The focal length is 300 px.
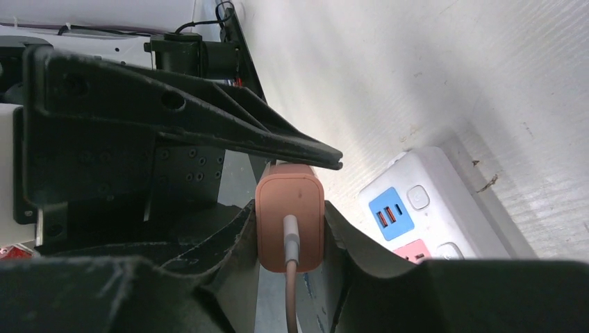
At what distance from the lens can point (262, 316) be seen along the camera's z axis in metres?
0.607

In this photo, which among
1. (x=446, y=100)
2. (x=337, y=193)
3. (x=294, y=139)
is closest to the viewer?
(x=294, y=139)

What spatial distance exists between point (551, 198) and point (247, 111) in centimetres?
17.0

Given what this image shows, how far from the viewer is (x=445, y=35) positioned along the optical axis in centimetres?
19.7

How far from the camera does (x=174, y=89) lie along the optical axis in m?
0.115

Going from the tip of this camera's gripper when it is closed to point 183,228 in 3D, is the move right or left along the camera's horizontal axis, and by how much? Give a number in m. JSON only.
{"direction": "left", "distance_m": 0.057}

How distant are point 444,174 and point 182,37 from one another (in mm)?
433

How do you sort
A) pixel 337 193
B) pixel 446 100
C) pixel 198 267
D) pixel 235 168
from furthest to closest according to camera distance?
pixel 235 168, pixel 337 193, pixel 446 100, pixel 198 267

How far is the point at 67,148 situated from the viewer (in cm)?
11.1

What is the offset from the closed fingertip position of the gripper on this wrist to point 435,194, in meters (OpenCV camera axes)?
(0.092, -0.001, 0.042)

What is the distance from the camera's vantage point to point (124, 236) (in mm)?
140

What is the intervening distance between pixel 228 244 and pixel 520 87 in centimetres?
17.8

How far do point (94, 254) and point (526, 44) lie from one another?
9.28 inches

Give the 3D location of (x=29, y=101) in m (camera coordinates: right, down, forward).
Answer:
(-0.088, -0.022, 0.098)

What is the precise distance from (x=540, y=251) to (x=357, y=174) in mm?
154

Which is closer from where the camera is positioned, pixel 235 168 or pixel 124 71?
pixel 124 71

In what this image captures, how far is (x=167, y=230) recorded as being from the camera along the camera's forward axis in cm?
15.2

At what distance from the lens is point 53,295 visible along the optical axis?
3.1cm

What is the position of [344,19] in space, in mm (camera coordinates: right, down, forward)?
(46, -139, 278)

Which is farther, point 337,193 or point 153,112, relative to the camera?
point 337,193

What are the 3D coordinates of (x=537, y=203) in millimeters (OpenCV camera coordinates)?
(136, 19, 167)

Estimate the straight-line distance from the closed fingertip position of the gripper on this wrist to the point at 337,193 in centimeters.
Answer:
18.3

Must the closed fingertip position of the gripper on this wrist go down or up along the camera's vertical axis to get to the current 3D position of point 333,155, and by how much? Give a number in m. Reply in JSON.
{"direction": "up", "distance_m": 0.025}

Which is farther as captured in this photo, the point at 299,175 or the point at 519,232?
the point at 519,232

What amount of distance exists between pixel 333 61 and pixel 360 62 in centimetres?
3.9

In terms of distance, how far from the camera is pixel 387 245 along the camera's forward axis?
23.4 cm

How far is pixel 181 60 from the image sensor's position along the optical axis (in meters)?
0.460
